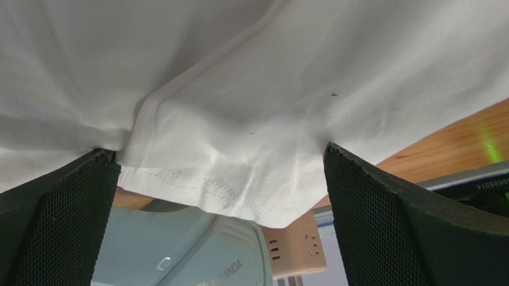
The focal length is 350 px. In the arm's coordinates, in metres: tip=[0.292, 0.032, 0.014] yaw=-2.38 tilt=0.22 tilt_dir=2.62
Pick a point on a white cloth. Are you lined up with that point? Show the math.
White cloth: at (60, 11)
Where the gripper would land: (221, 146)
Offset right in the picture ≈ -0.035 m
Offset up in the picture ≈ 0.082 m
Picture right, in the arm's axes = (cos(yaw), sin(yaw)) = (cos(-2.38), sin(-2.38)) = (-0.724, -0.690)
Picture up, in the arm's axes = (-sin(yaw), cos(yaw)) = (0.690, -0.724)
Move = offset right * picture right + offset up * picture up = -0.035 * (-0.724, -0.690) + 0.082 * (0.690, -0.724) = (0.082, -0.035) m
Target = tip + move = (0.292, 0.032) + (0.082, -0.035) = (0.374, -0.003) m
Length of the move = sqrt(0.082^2 + (-0.035)^2) = 0.089 m
Lined up (within 0.02 m)? 0.089 >= 0.02, so no
